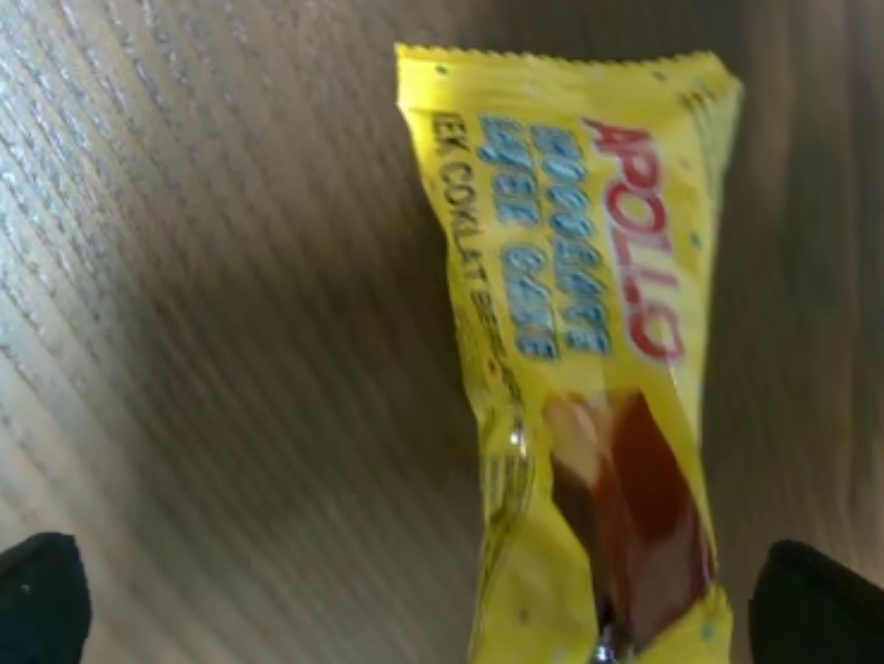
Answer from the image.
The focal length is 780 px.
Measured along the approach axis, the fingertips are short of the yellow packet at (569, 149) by 3.3 centimetres.
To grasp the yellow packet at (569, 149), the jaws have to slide right.
